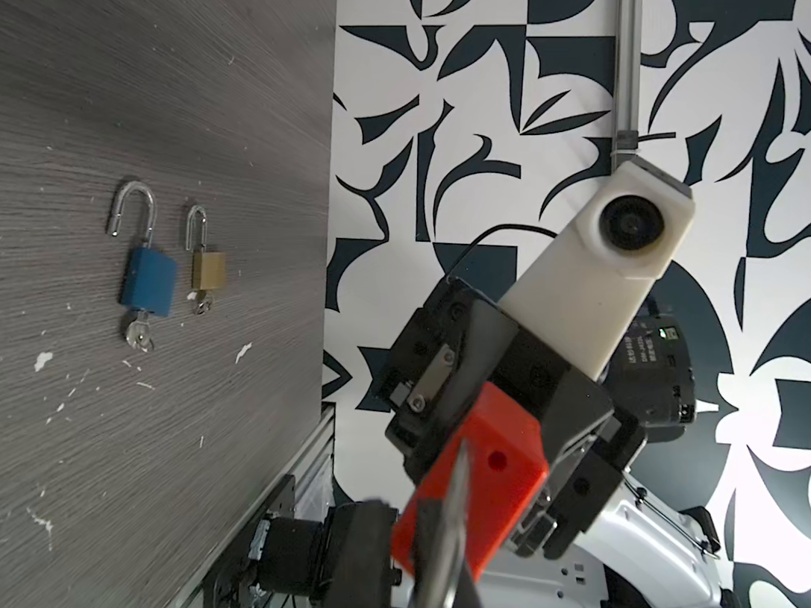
Question: Suppose a half-photo thumbnail must include the smaller blue padlock located at 147,291. Which half, right or left, should it show?
Answer: Left.

Question: Of two statements, 'the brass padlock located at 207,259 is left of the centre' and 'the brass padlock located at 207,259 is right of the centre', which is false, the first or the second?
Answer: The second.

